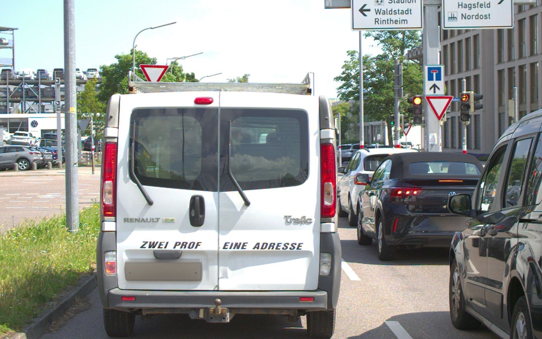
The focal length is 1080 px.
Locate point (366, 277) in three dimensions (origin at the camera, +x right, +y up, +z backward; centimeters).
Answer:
(116, -130, -1316)

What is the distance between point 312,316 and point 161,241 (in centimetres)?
150

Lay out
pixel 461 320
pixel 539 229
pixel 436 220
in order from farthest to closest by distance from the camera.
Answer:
pixel 436 220
pixel 461 320
pixel 539 229

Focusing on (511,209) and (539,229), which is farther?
(511,209)

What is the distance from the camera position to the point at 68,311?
9.72m

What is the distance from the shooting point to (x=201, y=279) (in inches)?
317

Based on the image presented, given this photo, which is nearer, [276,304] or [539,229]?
[539,229]

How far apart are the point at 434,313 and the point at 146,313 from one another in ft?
9.99

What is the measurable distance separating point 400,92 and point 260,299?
6521cm

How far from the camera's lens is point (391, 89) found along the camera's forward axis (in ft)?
238

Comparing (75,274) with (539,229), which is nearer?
(539,229)

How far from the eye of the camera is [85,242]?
1388cm

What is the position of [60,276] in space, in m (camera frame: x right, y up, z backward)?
(-2.04, -1.03, -10.47)

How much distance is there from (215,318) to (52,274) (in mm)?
3131

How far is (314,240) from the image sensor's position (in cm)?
807

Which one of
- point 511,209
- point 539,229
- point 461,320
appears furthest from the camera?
point 461,320

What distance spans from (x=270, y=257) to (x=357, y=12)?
24213 millimetres

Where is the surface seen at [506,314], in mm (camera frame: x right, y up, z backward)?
(1585, -971, -7322)

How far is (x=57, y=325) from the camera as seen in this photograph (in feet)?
30.0

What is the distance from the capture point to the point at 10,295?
9.87 metres

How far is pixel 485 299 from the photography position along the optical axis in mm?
8002

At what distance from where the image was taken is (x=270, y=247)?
8.02 metres

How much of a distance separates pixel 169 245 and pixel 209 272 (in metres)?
0.38
